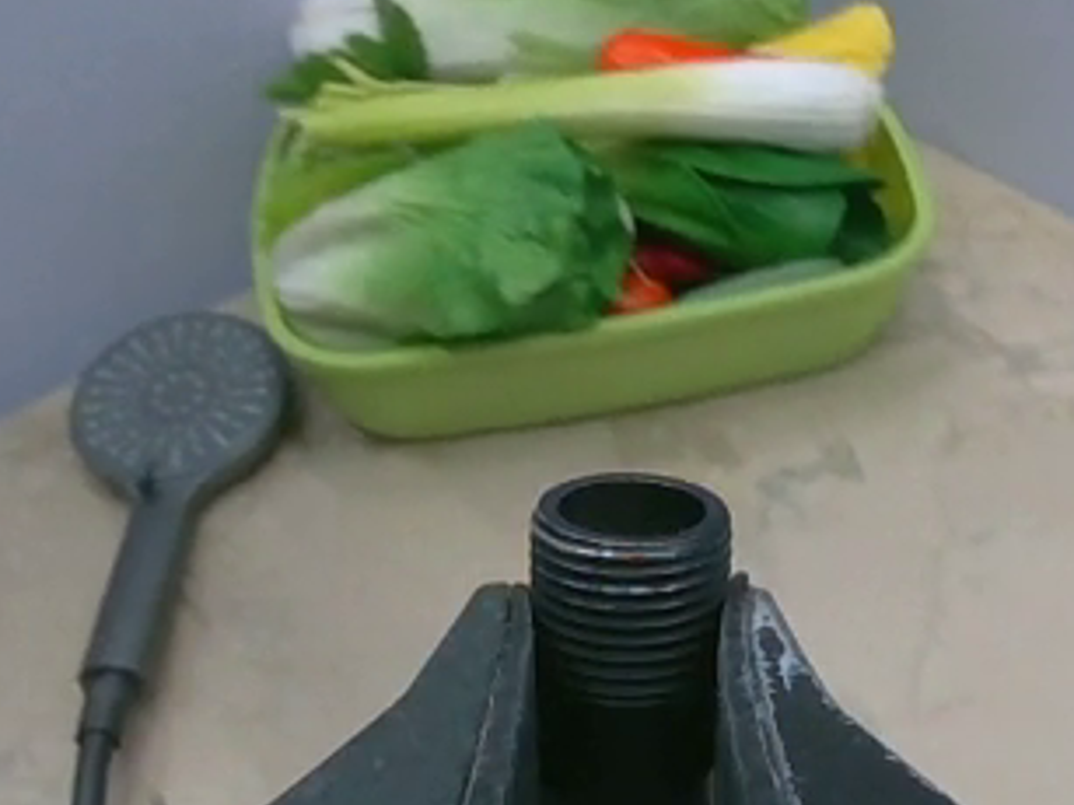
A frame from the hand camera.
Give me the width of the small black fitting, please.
0.7 inches or so.
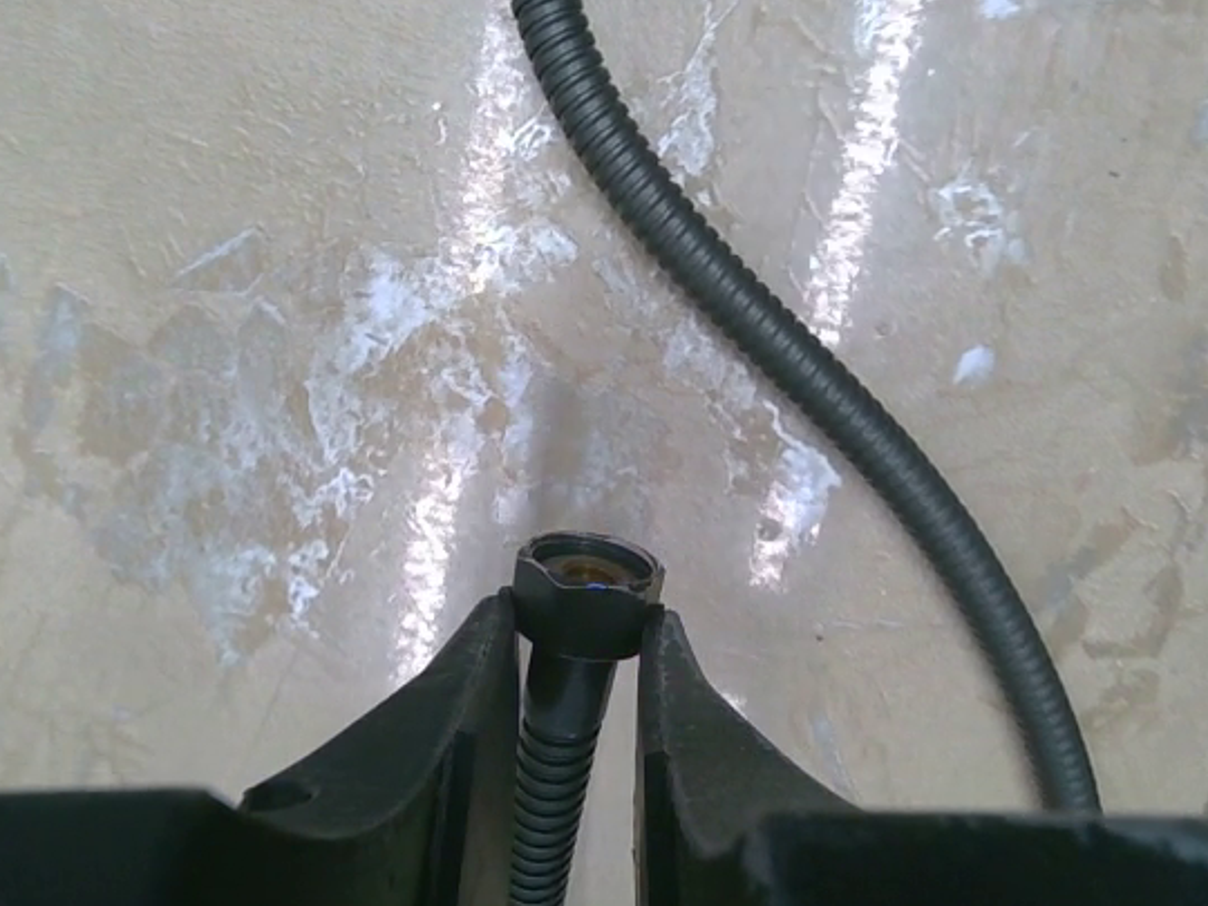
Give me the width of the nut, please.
0.9 inches or so.
